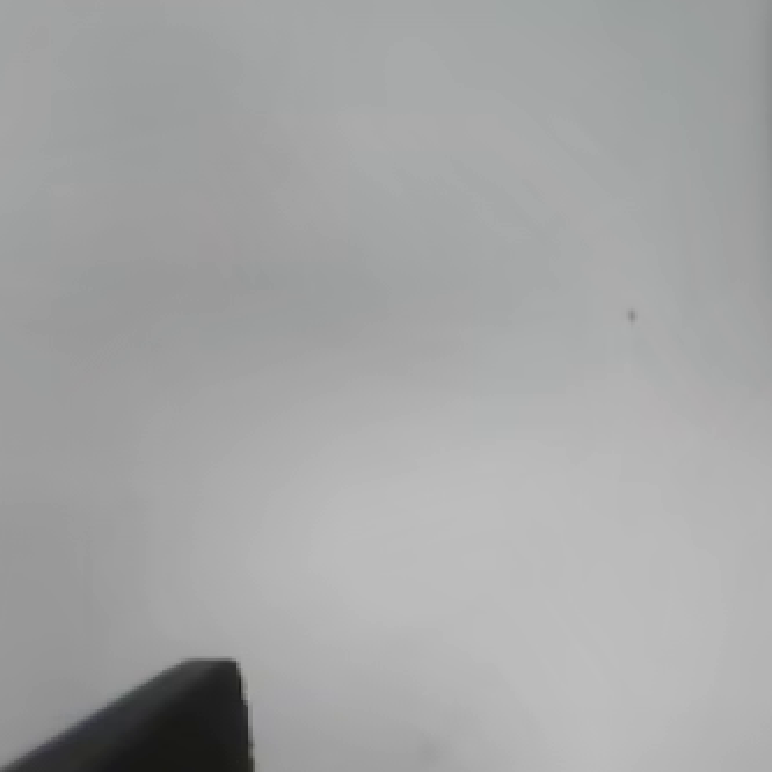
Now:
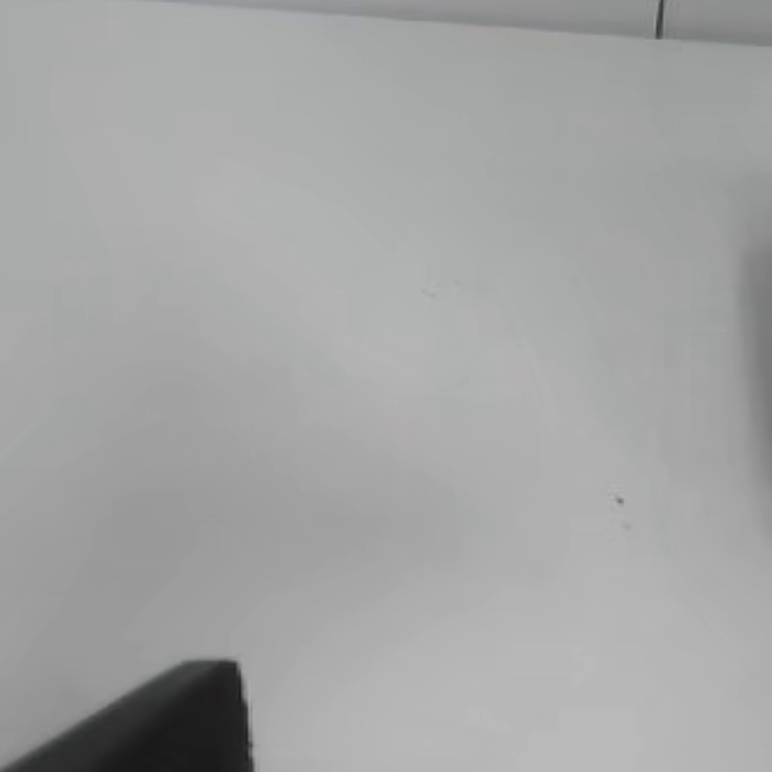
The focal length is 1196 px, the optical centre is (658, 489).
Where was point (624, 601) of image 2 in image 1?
[636, 424]
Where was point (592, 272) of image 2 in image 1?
[604, 35]
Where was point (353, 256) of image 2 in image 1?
[332, 12]
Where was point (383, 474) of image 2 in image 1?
[372, 276]
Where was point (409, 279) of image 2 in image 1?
[396, 41]
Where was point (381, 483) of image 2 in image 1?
[370, 286]
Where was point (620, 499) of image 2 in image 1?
[632, 308]
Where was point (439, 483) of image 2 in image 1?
[434, 287]
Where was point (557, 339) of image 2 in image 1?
[564, 117]
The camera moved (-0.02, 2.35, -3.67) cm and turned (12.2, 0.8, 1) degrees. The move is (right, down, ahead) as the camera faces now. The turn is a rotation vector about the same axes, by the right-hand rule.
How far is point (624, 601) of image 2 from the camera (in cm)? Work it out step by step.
Same point in image 1: (636, 424)
Lens distortion: small
Corrected for the turn = (636, 424) rotated by (-12.2, -0.8, -1) degrees = (620, 681)
Disparity in y = 681 - 601 = 80 px
Pixels from centre = 681 - 489 = 192 px
Depth = (focal length * move down - pixels from centre * move ahead) / disparity = (1196 * 2.35 - 192 * (-3.67)) / 80 = (2810.6 - (-704.64)) / 80 = 3515.24 / 80 = 43.9 cm
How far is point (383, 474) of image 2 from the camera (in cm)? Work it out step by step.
Same point in image 1: (372, 276)
Lens distortion: small
Corrected for the turn = (372, 276) rotated by (-12.2, -0.8, -1) degrees = (357, 538)
Disparity in y = 538 - 474 = 64 px
Pixels from centre = 538 - 489 = 49 px
Depth = (focal length * move down - pixels from centre * move ahead) / disparity = (1196 * 2.35 - 49 * (-3.67)) / 64 = (2810.6 - (-179.83)) / 64 = 2990.43 / 64 = 46.7 cm
